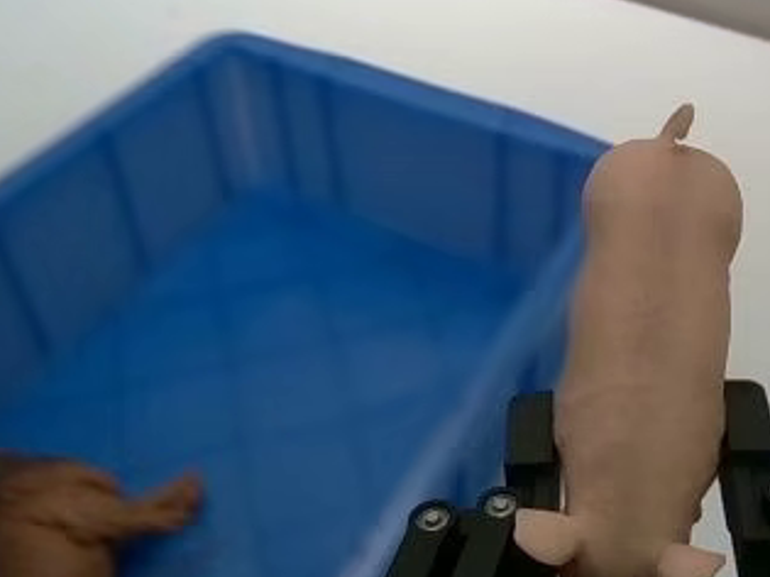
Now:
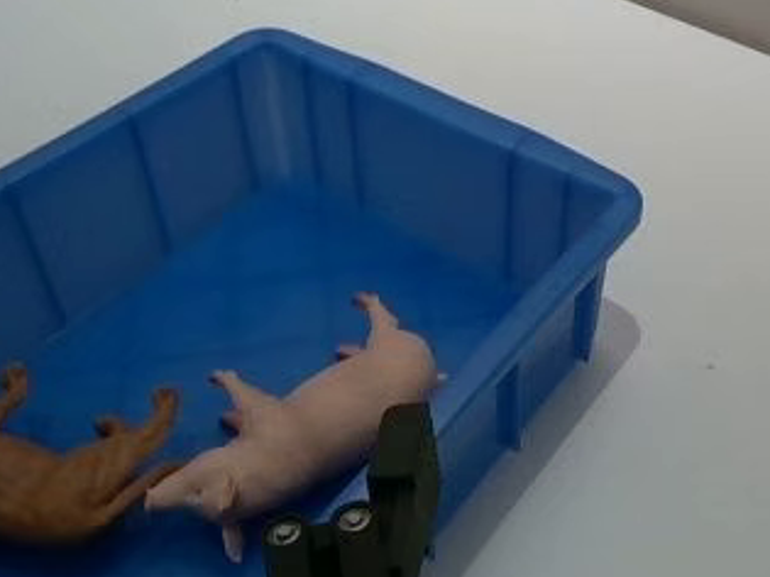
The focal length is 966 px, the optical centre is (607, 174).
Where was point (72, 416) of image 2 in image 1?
[71, 446]
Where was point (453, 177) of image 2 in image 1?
[439, 166]
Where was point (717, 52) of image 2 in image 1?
[671, 29]
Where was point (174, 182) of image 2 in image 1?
[150, 196]
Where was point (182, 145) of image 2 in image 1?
[155, 158]
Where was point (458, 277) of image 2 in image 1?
[450, 268]
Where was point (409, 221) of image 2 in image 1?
[394, 216]
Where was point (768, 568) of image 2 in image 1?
out of view
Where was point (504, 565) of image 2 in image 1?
hidden
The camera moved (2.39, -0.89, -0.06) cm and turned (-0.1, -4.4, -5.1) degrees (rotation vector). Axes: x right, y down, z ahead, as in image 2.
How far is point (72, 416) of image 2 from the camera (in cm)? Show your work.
Match in image 1: (71, 446)
Lens distortion: small
With the camera's turn undone = (71, 446) rotated by (0.1, 4.4, 5.1) degrees = (144, 390)
Disparity in x = 144 - 72 = 72 px
Pixels from centre = 144 - 607 = -463 px
Depth = (focal length * move right - pixels from centre * move ahead) / disparity = (966 * 2.39 - (-463) * (-0.06)) / 72 = (2308.74 - 27.78) / 72 = 2280.96 / 72 = 31.7 cm
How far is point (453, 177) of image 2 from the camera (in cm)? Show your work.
Match in image 1: (439, 166)
Lens distortion: small
With the camera's turn undone = (439, 166) rotated by (0.1, 4.4, 5.1) degrees = (516, 153)
Disparity in x = 516 - 453 = 63 px
Pixels from centre = 516 - 607 = -91 px
Depth = (focal length * move right - pixels from centre * move ahead) / disparity = (966 * 2.39 - (-91) * (-0.06)) / 63 = (2308.74 - 5.46) / 63 = 2303.28 / 63 = 36.6 cm
